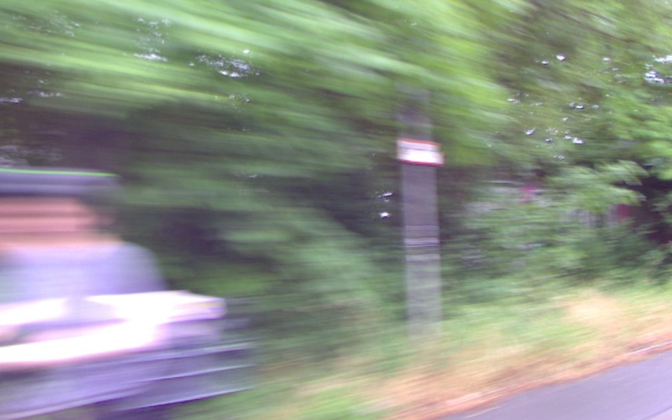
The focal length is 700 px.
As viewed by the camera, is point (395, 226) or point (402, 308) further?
point (395, 226)

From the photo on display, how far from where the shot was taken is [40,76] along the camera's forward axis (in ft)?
12.2

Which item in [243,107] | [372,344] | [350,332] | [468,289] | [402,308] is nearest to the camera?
[243,107]

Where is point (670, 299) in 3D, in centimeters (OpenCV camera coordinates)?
(472, 125, 1099)

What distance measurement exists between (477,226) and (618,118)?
4.76 meters

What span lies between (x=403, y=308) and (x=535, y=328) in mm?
1381

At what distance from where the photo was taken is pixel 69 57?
3314mm

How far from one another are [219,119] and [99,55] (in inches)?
77.9

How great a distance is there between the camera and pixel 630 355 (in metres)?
8.91

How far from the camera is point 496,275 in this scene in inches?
387

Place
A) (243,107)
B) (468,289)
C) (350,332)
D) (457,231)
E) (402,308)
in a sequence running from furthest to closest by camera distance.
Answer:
(457,231) → (468,289) → (402,308) → (350,332) → (243,107)

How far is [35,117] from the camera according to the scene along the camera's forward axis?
174 inches

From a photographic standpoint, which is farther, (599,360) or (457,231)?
(457,231)

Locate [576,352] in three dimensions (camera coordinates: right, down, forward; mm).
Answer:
(2520, 1474, 7956)

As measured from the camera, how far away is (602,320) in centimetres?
933

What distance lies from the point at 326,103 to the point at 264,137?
1170 mm

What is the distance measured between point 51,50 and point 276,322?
11.5 feet

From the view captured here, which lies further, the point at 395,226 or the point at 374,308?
the point at 395,226

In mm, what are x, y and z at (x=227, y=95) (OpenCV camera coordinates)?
(-833, -843, 5259)

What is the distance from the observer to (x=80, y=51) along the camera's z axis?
337cm

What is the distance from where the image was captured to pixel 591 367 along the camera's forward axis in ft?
26.1

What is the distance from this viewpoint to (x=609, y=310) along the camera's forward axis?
10.1 m

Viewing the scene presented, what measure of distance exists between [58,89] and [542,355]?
573cm
